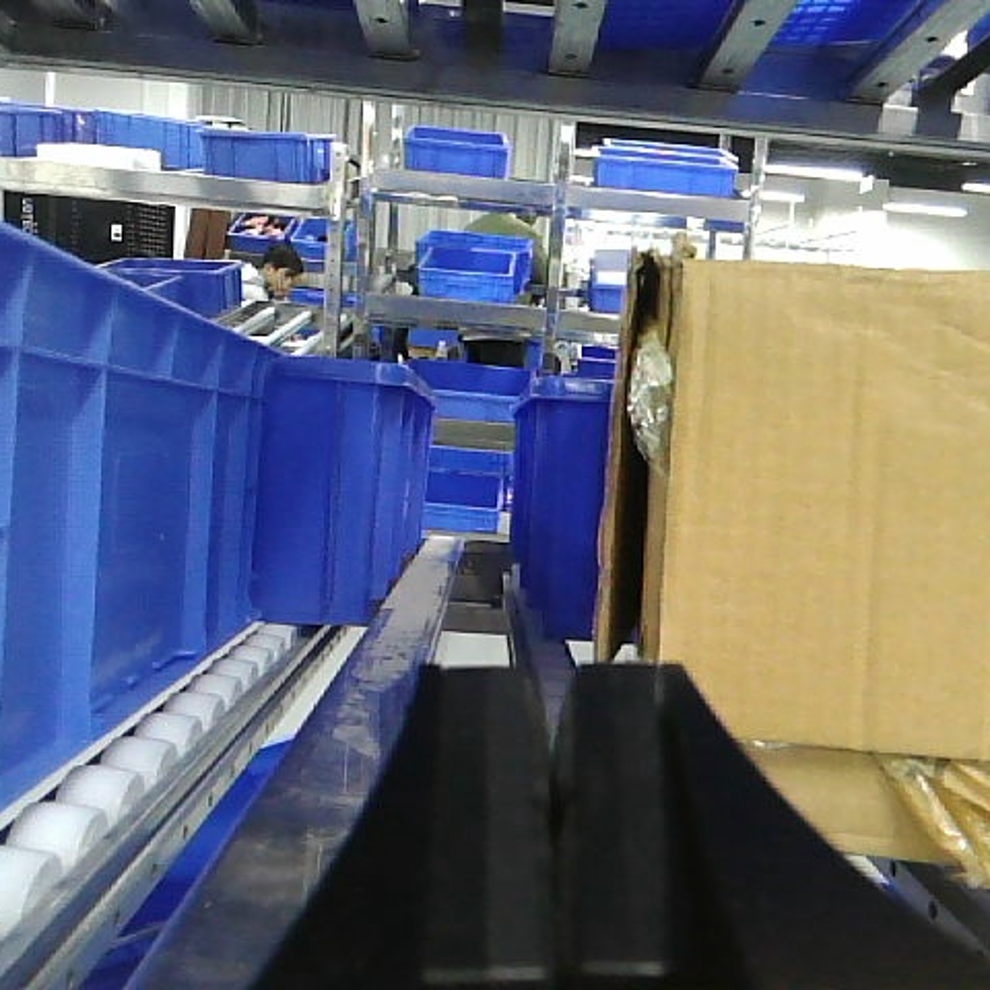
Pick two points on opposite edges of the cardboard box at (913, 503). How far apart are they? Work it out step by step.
Physical size ≈ 19.8 cm
Edge pixels: (898, 855), (923, 272)
Size in pixels = √((923 - 898)² + (855 - 272)²) = 584 px
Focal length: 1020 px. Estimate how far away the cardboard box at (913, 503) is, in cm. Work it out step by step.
Depth = focal length · physical size / size in pixels = 1020 · 19.8 / 584 = 34.6 cm
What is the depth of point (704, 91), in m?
0.969
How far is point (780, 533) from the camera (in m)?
0.345
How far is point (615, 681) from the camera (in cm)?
10.4
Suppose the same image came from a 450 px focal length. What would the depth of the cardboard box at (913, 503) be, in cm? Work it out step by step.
Depth = focal length · physical size / size in pixels = 450 · 19.8 / 584 = 15.3 cm
